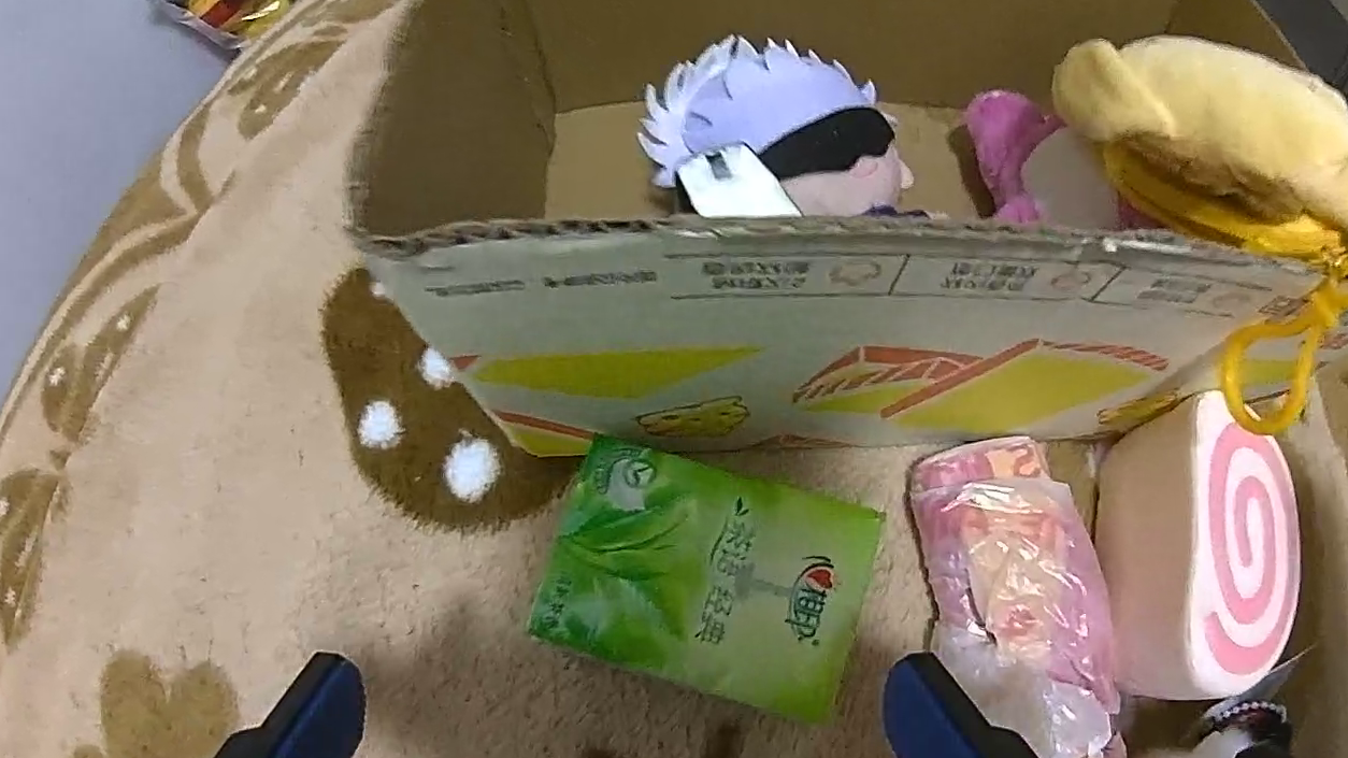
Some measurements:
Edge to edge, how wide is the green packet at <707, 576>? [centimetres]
Roughly 5.2 centimetres
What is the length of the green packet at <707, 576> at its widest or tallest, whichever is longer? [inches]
Roughly 2.9 inches
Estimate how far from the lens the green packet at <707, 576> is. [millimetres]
Roughly 150 millimetres
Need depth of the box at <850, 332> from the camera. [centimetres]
Roughly 11.6 centimetres
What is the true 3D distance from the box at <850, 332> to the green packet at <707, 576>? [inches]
Roughly 2.5 inches
